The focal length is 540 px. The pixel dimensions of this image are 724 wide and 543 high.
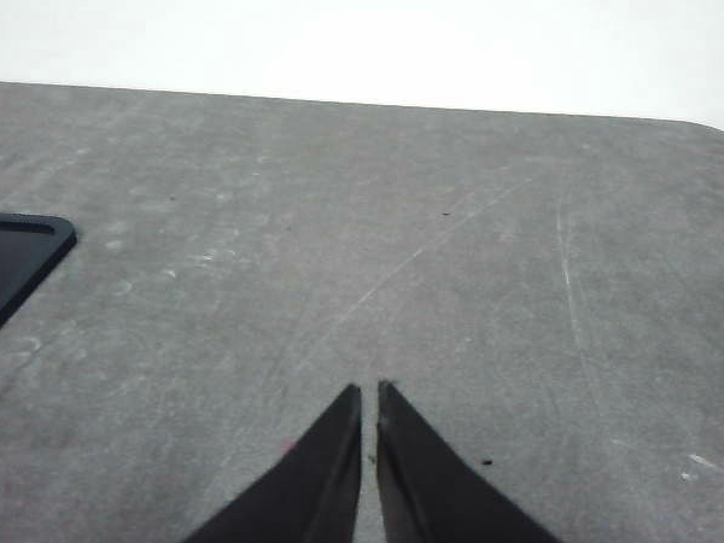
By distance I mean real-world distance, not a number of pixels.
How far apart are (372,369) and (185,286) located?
13.9 centimetres

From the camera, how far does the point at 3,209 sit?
16.66 inches

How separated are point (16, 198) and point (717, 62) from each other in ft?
2.500

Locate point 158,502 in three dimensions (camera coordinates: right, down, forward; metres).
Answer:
(-0.084, 0.096, 0.229)

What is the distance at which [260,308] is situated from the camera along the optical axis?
339 millimetres

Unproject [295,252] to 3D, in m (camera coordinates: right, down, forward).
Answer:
(-0.048, -0.014, 0.395)

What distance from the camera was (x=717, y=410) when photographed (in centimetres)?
28.8

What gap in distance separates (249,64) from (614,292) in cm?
50.9

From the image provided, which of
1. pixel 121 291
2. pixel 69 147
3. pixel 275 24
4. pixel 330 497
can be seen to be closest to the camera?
pixel 330 497

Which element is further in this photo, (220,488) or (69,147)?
(69,147)

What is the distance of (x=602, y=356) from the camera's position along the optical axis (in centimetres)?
31.8

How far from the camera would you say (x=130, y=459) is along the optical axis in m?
0.246

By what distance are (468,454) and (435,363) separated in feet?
0.199

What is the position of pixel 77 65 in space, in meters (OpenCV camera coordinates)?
(-0.350, -0.254, 0.680)

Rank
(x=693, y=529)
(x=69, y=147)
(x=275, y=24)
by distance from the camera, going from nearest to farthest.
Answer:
(x=693, y=529) < (x=69, y=147) < (x=275, y=24)

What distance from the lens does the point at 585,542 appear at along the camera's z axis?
223 millimetres

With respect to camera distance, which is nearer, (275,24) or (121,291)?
(121,291)

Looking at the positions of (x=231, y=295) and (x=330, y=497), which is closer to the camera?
(x=330, y=497)

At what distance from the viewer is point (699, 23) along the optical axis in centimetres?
63.3

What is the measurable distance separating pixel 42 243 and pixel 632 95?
66.5 centimetres

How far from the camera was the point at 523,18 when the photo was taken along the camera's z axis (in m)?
0.637

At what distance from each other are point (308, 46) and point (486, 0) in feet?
0.704

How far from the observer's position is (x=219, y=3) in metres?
0.638
